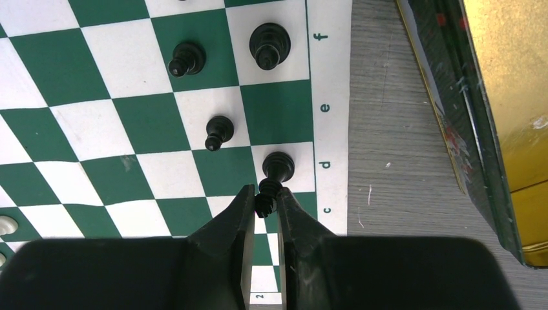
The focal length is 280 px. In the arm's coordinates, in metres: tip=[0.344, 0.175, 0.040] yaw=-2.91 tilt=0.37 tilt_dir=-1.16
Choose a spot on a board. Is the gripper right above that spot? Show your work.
Board: pixel (113, 174)
Going straight down, the gripper lands at: (264, 191)
Gap right in the image ≈ -0.102 m
Gap up in the image ≈ -0.011 m (measured parallel to the ground, though from here the point appears above the landing spot)
Image right, in the arm's axes = (cos(yaw), sin(yaw)) = (cos(-2.91), sin(-2.91)) = (-0.973, -0.230)
Image up, in the arm's axes = (-sin(yaw), cos(yaw)) = (0.230, -0.973)
Move = gap right × image right + gap up × image up = -0.102 × (-0.973, -0.230) + (-0.011) × (0.230, -0.973) = (0.097, 0.034) m
Target = tip + move = (0.344, 0.175) + (0.097, 0.034) = (0.441, 0.209) m
Length of the move = √(0.097² + 0.034²) = 0.103 m
Lined up (within 0.02 m)? 0.103 ≥ 0.02, so no
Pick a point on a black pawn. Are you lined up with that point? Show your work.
Black pawn: pixel (220, 127)
Going straight down, the gripper lands at: (264, 191)
Gap right in the image ≈ -0.025 m
Gap up in the image ≈ 0.030 m
Image right, in the arm's axes = (cos(yaw), sin(yaw)) = (cos(-2.91), sin(-2.91)) = (-0.973, -0.230)
Image up, in the arm's axes = (-sin(yaw), cos(yaw)) = (0.230, -0.973)
Move = gap right × image right + gap up × image up = -0.025 × (-0.973, -0.230) + 0.030 × (0.230, -0.973) = (0.031, -0.023) m
Target = tip + move = (0.344, 0.175) + (0.031, -0.023) = (0.375, 0.152) m
Length of the move = √(0.031² + (-0.023)²) = 0.039 m
Lined up (within 0.02 m)? 0.039 ≥ 0.02, so no
